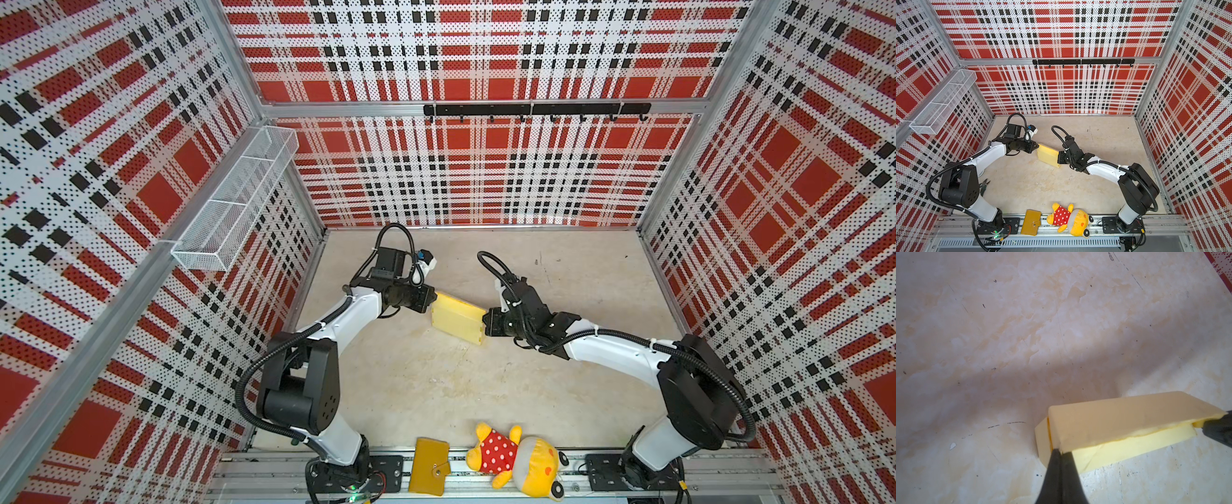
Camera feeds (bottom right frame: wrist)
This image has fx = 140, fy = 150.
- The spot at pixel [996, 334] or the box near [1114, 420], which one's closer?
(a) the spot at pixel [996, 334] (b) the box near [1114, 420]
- b
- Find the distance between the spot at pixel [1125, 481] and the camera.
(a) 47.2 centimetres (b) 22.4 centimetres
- b
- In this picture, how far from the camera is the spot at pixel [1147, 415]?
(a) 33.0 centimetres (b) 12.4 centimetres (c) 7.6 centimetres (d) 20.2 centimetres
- b
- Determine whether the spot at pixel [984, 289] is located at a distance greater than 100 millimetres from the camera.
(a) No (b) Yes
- b
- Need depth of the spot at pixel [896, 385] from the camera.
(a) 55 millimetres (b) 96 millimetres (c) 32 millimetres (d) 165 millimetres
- d
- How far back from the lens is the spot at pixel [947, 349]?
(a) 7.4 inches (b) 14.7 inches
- a
